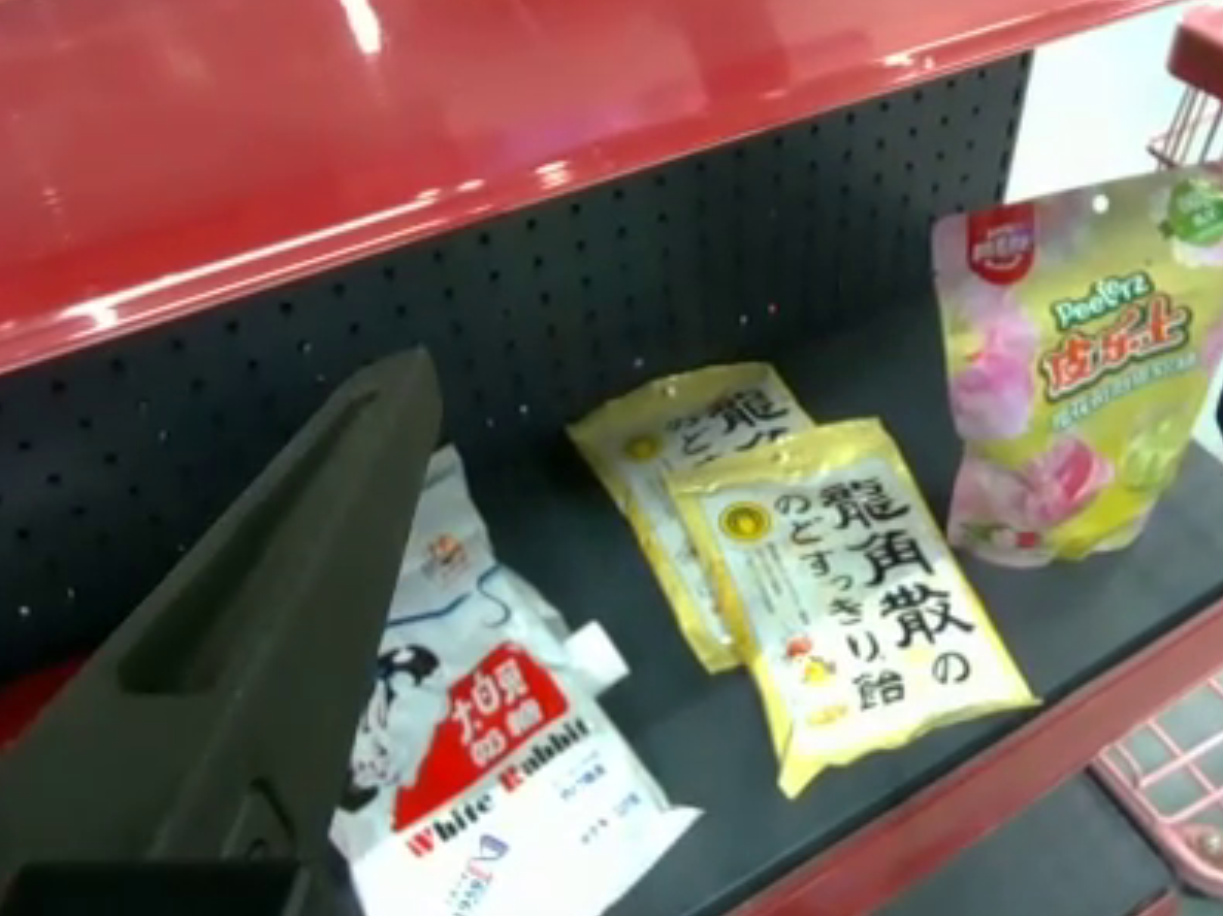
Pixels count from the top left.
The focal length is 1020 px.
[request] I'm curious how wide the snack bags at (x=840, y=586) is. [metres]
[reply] Approx. 0.123 m
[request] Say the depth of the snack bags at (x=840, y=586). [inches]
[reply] Approx. 20.4 in
